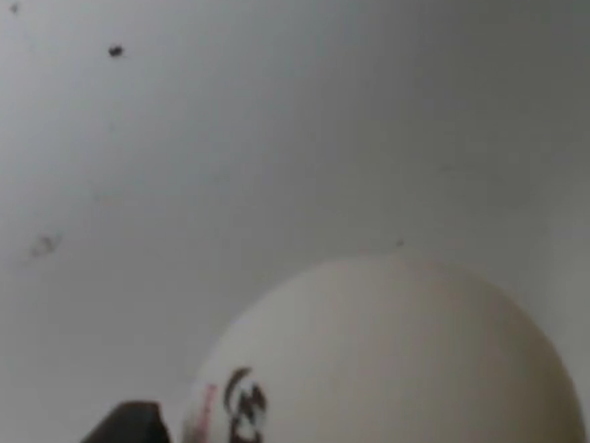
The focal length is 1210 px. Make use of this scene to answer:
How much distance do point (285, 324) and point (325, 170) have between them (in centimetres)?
3.2

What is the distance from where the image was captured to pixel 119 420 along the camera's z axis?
112mm

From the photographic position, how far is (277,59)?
14.3 cm

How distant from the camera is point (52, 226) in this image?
0.141 meters

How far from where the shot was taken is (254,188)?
0.141m

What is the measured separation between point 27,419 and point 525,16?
0.074 m

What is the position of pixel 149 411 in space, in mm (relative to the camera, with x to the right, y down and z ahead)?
(-14, 18, 115)

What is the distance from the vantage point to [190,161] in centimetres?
14.2

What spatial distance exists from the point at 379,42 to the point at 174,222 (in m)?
0.032

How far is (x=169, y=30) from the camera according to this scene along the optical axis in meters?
0.143

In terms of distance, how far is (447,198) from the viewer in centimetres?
14.1

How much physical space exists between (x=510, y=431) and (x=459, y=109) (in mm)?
48

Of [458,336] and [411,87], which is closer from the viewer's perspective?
[458,336]

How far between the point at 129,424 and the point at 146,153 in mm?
41

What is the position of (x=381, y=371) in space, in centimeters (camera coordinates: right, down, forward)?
(0.8, 1.3, 10.8)

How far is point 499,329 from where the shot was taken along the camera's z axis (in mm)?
114

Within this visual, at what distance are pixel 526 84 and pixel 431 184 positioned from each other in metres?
0.017

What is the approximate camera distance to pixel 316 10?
0.143m

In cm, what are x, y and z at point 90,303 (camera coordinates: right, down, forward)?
(-2.3, 0.9, 14.1)

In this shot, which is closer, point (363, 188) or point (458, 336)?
point (458, 336)
